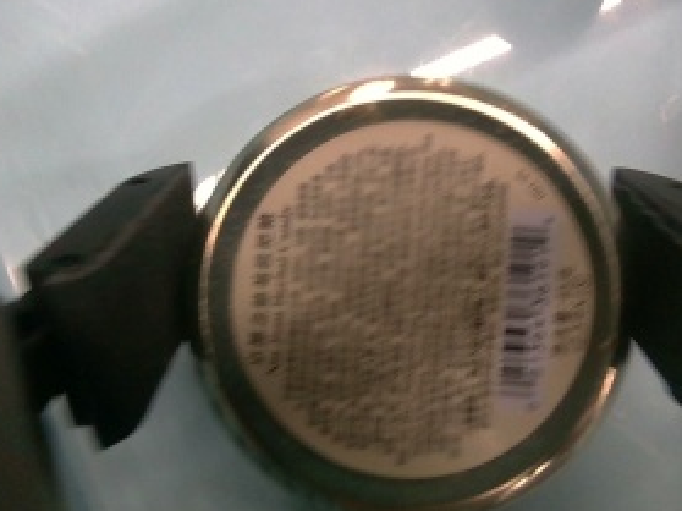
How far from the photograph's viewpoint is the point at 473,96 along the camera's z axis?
2.88 inches

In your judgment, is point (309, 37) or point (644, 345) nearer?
point (644, 345)

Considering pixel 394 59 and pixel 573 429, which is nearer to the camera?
pixel 573 429

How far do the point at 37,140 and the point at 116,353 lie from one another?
0.204ft

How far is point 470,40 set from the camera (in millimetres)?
102

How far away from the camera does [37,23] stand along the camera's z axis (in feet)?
0.354

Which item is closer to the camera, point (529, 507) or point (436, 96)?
point (436, 96)

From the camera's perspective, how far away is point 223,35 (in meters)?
0.106

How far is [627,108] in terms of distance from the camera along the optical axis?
0.101 metres

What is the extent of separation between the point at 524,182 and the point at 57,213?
0.089m

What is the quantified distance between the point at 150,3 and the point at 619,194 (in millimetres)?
95

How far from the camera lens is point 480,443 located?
80 millimetres

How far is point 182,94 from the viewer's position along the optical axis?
10.6 cm

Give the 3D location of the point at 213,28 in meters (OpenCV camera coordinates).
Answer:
(-0.025, -0.045, 0.106)

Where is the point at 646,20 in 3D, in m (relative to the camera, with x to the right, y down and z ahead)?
(0.060, -0.046, 0.101)

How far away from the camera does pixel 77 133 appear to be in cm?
10.8

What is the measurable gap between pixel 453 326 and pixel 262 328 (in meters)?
0.027

